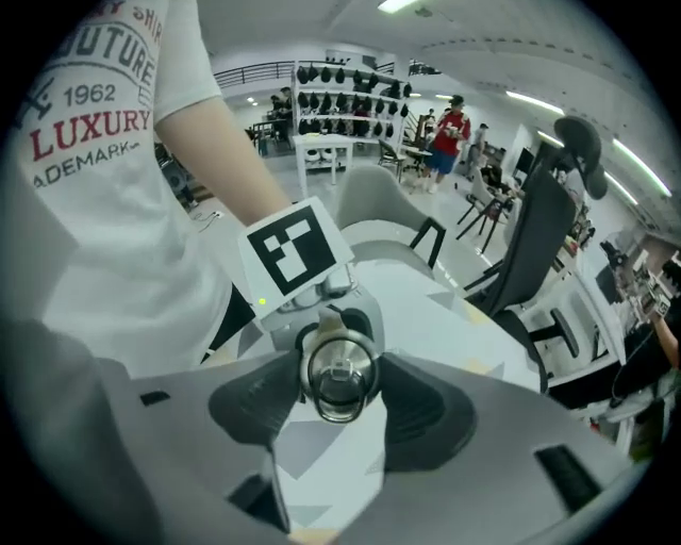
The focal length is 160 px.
| camera range to the surface at (x=461, y=225) | 185.7cm |
| the steel lid seen at (x=338, y=374) depth value | 7.7cm |
| the surface at (x=342, y=211) or the surface at (x=405, y=279) in front | the surface at (x=405, y=279) |
| distance camera to the surface at (x=234, y=236) | 151.0cm |
| closer to viewer the surface at (x=426, y=294) vs the surface at (x=393, y=153) | the surface at (x=426, y=294) |
| the surface at (x=294, y=168) z-depth | 270.1cm |
